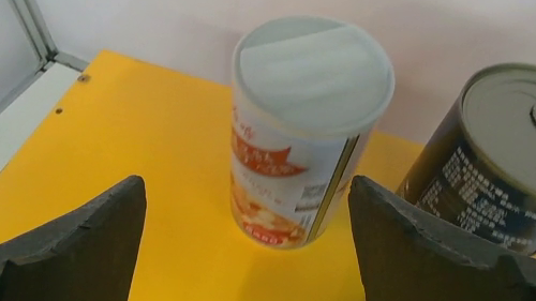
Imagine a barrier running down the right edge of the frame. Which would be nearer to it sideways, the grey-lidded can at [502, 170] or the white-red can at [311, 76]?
the grey-lidded can
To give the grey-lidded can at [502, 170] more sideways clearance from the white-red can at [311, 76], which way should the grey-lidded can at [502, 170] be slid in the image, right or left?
right
